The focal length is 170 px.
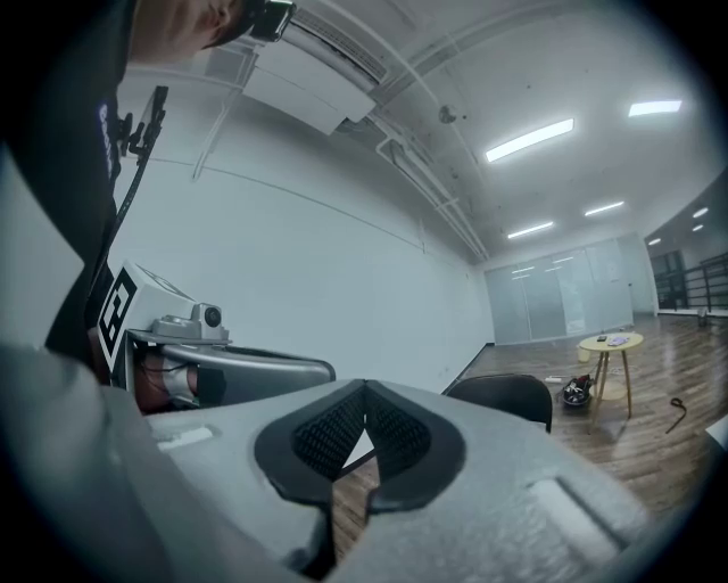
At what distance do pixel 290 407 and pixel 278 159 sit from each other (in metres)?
1.605

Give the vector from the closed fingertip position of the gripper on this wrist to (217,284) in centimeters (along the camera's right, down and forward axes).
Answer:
(-76.8, -10.5, 61.9)

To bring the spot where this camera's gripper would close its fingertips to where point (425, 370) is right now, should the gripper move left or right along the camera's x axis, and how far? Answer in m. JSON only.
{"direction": "right", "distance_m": 0.691}

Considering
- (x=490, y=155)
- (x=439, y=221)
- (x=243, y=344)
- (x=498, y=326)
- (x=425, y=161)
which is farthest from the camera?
(x=498, y=326)

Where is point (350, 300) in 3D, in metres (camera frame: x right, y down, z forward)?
(-0.122, 0.046, 1.303)

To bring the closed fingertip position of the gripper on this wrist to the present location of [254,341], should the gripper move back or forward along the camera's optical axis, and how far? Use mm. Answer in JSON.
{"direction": "forward", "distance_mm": 695}

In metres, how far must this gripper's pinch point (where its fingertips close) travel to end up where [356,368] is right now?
1.218

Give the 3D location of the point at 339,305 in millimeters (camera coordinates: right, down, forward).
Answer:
(-198, 85, 1228)

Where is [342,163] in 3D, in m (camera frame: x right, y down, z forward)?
(-0.249, -1.363, 1.523)

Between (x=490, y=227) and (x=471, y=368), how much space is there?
3.900 metres

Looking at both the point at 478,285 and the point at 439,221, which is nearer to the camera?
the point at 439,221

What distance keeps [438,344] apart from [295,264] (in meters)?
1.978

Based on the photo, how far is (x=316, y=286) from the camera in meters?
1.132

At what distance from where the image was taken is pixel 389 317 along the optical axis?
1570 mm

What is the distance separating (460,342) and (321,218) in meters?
2.838

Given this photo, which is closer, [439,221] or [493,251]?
[439,221]

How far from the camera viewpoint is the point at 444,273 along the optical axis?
8.806 ft

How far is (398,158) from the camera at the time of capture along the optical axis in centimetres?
144.7

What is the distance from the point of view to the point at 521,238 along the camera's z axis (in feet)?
12.223

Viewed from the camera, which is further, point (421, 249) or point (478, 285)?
point (478, 285)

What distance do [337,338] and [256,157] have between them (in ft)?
4.793

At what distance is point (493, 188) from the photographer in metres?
2.764

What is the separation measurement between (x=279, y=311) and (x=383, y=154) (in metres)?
1.664

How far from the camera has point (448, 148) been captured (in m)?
1.824

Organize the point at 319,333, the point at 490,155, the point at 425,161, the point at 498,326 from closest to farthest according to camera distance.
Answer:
the point at 319,333, the point at 490,155, the point at 425,161, the point at 498,326

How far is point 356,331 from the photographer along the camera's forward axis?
4.209 feet

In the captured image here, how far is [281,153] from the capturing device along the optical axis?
3.492 ft
